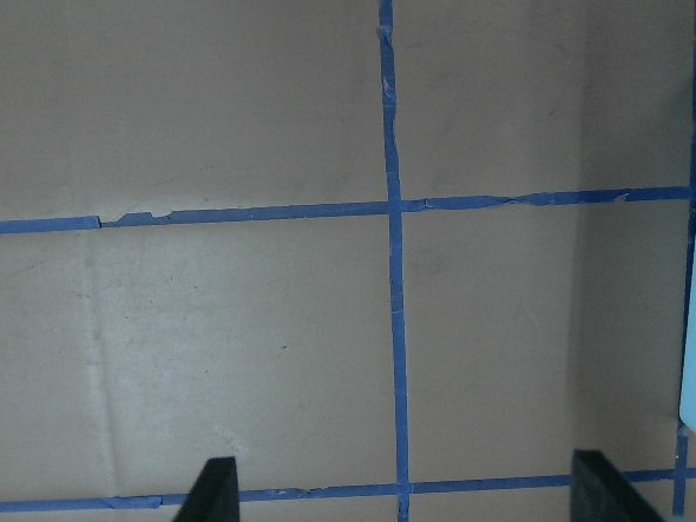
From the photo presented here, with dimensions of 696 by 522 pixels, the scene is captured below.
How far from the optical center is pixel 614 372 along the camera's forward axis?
448 mm

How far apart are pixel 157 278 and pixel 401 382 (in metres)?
0.215

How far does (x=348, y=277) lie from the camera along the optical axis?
0.439m

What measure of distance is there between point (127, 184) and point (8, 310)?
144 mm

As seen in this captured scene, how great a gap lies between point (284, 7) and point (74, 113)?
0.586 feet

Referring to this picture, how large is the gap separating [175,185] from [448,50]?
0.765ft

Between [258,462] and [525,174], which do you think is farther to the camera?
[258,462]

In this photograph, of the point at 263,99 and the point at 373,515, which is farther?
the point at 373,515

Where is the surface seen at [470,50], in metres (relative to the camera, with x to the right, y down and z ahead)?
(0.092, -0.159, 0.412)

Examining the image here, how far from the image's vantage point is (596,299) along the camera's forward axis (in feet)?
1.441

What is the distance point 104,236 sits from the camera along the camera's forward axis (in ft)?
1.434

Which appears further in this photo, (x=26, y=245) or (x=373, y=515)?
(x=373, y=515)

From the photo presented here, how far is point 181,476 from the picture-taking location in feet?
1.531

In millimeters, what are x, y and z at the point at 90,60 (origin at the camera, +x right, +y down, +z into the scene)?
(-193, -151, 417)

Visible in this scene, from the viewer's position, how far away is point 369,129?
1.385ft

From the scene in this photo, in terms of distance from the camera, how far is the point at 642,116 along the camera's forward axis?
418 mm

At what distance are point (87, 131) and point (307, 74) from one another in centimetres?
17.3

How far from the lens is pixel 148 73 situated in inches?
16.46

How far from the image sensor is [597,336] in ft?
1.456

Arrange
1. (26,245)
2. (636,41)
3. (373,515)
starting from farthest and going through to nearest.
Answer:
(373,515) → (26,245) → (636,41)

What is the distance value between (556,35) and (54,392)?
0.489 m

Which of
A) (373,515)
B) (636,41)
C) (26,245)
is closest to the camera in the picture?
(636,41)

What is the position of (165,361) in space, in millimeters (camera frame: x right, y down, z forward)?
(-149, 82, 452)
